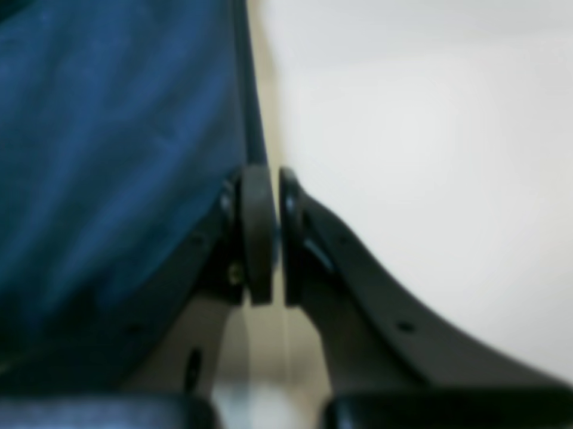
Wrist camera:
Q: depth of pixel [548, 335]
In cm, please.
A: approx. 15.2 cm
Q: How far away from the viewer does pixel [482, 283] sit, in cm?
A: approx. 15.3 cm
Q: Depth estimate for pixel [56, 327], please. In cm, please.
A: approx. 12.9 cm
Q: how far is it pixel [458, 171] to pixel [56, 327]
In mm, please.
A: approx. 191 mm
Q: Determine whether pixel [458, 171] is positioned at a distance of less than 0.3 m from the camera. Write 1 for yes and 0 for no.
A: 1
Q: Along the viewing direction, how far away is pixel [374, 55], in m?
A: approx. 0.167 m
